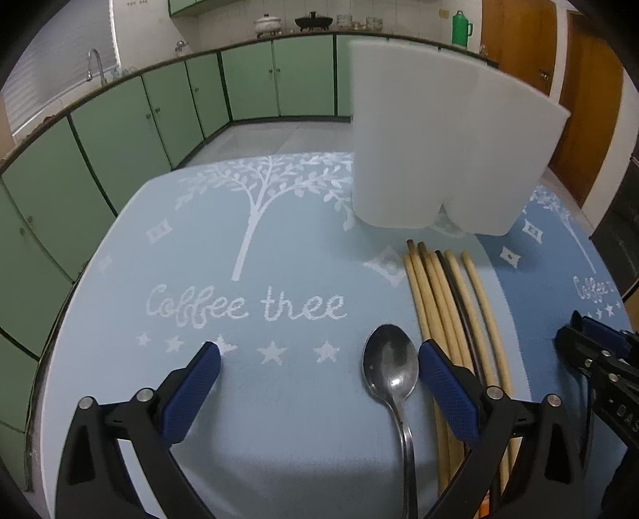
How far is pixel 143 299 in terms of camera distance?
0.138 metres

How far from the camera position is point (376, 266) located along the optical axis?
148mm

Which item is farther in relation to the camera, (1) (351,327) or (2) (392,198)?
(2) (392,198)

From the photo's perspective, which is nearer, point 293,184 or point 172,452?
point 172,452

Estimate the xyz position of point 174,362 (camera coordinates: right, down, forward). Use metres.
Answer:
(-0.081, 0.051, 0.113)

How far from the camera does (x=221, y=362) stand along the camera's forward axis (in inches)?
4.50

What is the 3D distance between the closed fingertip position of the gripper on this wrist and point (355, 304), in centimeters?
2.6

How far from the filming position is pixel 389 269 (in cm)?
14.7

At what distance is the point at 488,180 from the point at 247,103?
7.085ft

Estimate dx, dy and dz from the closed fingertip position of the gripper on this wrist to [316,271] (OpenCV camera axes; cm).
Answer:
(-0.2, -3.5, 1.7)

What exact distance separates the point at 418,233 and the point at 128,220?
10.82 inches

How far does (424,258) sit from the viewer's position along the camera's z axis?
146 millimetres

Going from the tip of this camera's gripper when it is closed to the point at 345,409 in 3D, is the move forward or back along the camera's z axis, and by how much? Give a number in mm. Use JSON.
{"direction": "back", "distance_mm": 31}

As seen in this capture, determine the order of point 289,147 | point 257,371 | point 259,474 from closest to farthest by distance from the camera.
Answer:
1. point 259,474
2. point 257,371
3. point 289,147

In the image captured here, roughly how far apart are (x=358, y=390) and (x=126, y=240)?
230mm

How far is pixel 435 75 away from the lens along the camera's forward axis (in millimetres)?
77

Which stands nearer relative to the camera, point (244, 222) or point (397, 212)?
point (397, 212)

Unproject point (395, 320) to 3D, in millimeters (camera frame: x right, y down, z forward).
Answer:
(41, 26, 126)

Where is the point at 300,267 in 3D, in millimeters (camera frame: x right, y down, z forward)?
(-12, -2, 150)

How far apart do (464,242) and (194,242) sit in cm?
20.3

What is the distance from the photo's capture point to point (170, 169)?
125.3cm

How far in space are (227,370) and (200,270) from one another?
73mm

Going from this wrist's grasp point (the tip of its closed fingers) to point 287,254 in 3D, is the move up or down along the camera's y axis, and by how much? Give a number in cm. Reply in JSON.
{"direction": "up", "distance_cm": 4.5}

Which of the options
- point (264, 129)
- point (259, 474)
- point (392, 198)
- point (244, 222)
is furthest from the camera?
point (264, 129)

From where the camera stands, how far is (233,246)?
0.163 metres

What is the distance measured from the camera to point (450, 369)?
81 mm

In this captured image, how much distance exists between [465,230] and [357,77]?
13.6cm
